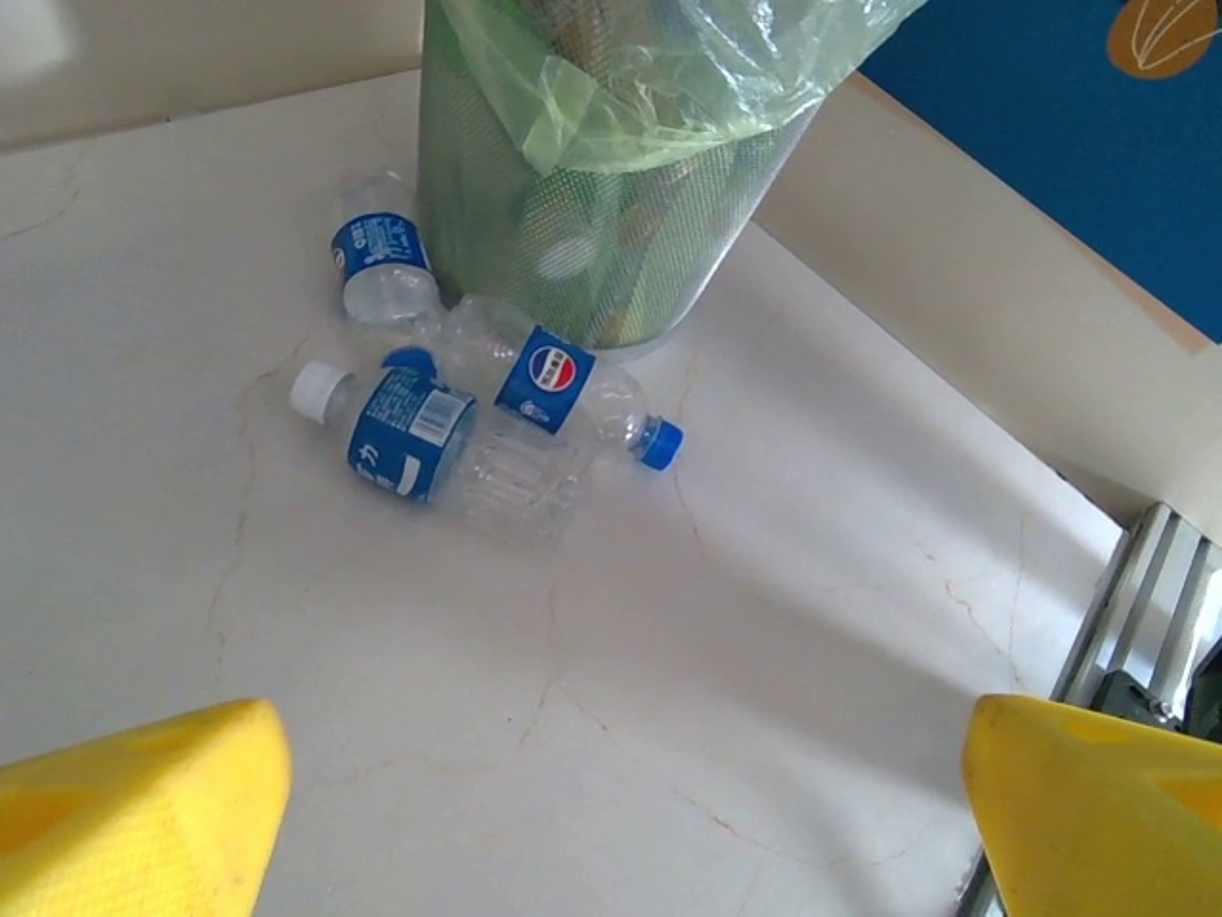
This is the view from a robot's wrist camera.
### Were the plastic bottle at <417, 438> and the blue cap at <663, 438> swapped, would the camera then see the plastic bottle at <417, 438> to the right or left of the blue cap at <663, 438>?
Right

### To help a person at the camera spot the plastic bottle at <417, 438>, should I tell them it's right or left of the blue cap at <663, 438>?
Left

